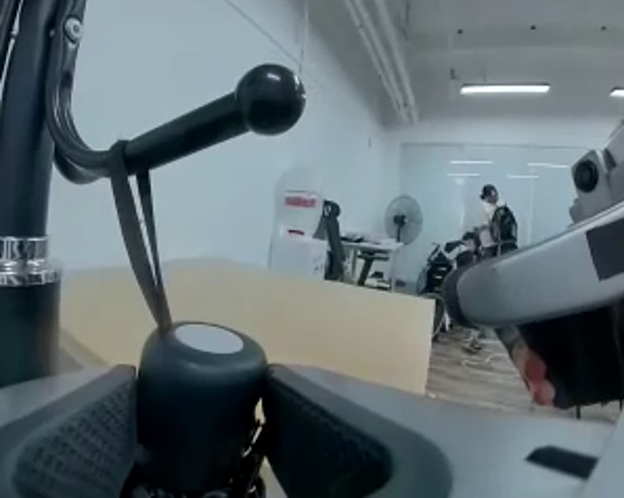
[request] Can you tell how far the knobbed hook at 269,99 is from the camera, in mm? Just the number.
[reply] 85
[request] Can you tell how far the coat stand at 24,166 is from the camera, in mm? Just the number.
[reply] 101
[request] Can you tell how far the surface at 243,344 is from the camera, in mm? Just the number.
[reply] 98
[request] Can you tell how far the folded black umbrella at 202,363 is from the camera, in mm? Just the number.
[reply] 84
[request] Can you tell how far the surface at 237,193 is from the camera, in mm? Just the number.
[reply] 1822
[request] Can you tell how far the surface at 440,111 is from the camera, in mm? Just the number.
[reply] 5685
